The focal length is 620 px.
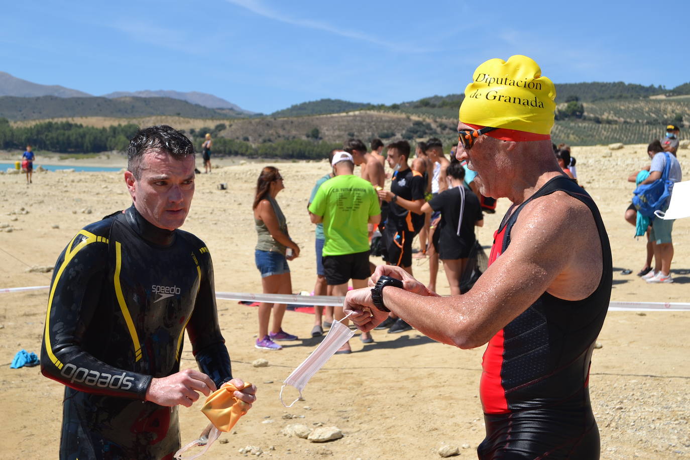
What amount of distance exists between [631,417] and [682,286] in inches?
207

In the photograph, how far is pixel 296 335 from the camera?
25.8 ft

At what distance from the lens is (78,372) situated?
198cm

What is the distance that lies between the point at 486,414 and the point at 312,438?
2830mm

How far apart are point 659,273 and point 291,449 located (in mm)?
7276

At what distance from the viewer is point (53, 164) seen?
217 feet

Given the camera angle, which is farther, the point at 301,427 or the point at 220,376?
the point at 301,427

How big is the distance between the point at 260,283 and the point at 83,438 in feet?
27.6

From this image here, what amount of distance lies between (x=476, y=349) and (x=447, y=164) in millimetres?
3800

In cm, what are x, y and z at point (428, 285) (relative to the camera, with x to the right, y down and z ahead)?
(127, 85, 958)

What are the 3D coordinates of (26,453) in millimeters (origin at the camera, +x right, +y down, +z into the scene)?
(-2322, 1631, 4551)

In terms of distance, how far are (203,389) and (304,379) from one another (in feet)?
1.52

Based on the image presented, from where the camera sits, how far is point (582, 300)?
1917 mm

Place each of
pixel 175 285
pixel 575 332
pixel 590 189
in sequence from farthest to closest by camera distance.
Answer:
1. pixel 590 189
2. pixel 175 285
3. pixel 575 332

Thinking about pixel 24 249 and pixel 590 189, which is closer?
pixel 24 249

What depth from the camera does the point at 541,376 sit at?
77.5 inches

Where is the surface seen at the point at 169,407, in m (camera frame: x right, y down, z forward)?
(-0.65, 0.66, 2.34)

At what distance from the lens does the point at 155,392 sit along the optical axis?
2.00 m

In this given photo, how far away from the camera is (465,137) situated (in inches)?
86.1

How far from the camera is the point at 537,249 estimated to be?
179cm

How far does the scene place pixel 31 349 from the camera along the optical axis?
6.96 m

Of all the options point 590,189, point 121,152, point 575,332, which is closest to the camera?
point 575,332

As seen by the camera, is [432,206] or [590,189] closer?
[432,206]
